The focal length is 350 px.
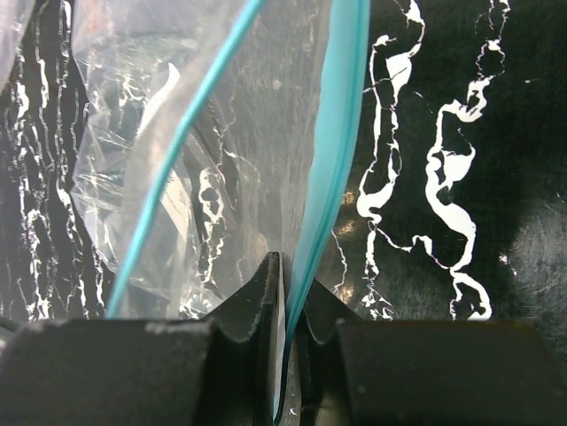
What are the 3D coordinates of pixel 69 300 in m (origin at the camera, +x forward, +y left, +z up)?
(0.394, 0.250, -0.096)

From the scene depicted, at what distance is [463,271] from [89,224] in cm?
34.6

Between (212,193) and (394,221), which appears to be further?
(212,193)

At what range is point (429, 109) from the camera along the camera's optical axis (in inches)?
7.30

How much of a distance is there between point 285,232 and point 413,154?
0.315 ft

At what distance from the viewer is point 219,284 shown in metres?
0.272

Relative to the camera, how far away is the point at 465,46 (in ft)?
0.571

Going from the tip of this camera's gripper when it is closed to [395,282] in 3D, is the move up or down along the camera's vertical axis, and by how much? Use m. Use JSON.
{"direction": "down", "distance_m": 0.019}

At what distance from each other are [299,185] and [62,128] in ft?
0.974

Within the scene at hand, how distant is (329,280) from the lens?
224mm

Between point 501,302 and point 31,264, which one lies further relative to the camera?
point 31,264

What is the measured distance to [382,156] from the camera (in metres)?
0.200

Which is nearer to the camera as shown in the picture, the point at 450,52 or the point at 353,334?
the point at 353,334

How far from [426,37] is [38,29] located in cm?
41.5

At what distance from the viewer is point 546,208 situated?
16.3cm

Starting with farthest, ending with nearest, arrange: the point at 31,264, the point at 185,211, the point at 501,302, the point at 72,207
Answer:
the point at 31,264 > the point at 72,207 > the point at 185,211 > the point at 501,302

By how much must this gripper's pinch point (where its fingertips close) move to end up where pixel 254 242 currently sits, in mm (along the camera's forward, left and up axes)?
(103, 22, 1)

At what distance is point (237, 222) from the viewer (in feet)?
0.845

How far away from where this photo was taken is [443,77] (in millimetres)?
180

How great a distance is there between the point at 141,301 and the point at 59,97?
0.238m

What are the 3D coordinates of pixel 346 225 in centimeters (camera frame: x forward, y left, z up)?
(21.5, -3.7, -0.6)

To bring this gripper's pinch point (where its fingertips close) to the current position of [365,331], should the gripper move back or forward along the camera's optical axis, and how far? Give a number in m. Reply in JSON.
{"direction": "back", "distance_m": 0.109}

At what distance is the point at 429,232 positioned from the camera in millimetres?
191

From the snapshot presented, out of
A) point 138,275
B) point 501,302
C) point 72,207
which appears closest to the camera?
point 501,302

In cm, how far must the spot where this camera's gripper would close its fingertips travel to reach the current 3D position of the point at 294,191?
9.2

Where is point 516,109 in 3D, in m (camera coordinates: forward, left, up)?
(0.166, -0.111, 0.052)

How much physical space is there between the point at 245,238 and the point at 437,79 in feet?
0.521
